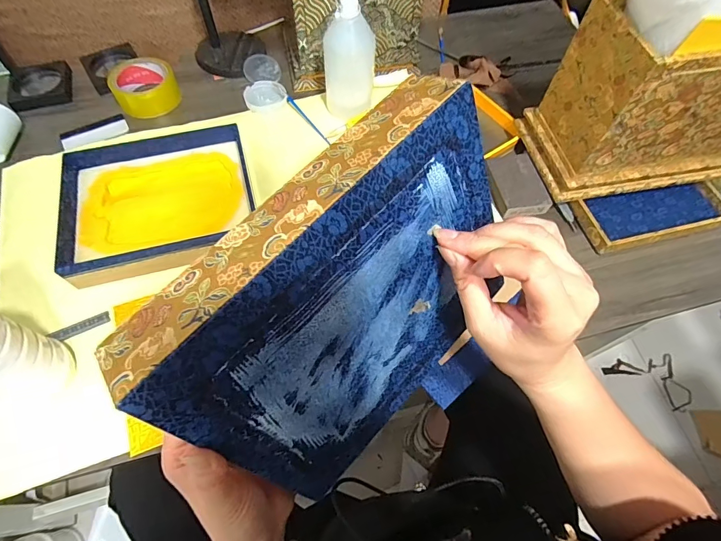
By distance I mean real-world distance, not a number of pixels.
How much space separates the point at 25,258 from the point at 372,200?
522 mm

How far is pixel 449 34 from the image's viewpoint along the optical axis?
76.0 cm

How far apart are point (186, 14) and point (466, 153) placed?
2.264 ft

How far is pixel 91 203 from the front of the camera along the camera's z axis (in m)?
0.540

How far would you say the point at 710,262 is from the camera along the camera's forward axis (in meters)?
0.548

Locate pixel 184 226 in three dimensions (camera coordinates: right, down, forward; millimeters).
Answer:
(-246, -62, 556)

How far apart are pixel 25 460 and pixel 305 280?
18.64 inches

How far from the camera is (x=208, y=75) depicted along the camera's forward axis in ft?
2.287

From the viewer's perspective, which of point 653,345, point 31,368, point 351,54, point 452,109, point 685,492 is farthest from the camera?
point 653,345

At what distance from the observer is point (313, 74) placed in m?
0.678

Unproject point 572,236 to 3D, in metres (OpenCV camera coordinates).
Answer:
(0.308, -0.049, 0.577)

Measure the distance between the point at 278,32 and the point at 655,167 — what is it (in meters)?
0.664

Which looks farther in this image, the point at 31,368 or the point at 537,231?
the point at 31,368

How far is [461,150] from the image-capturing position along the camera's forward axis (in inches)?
10.05

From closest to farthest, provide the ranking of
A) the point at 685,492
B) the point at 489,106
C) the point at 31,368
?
the point at 685,492, the point at 31,368, the point at 489,106

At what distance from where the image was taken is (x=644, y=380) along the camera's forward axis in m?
1.173

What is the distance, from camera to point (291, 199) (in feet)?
0.725

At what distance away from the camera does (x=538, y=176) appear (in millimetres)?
584

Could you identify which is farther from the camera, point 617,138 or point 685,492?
point 617,138

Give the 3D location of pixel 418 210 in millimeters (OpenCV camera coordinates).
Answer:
(37, -38, 252)

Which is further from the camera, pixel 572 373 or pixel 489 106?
pixel 489 106

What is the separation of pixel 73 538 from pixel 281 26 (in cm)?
121.9

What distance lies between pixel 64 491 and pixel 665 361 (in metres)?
1.670
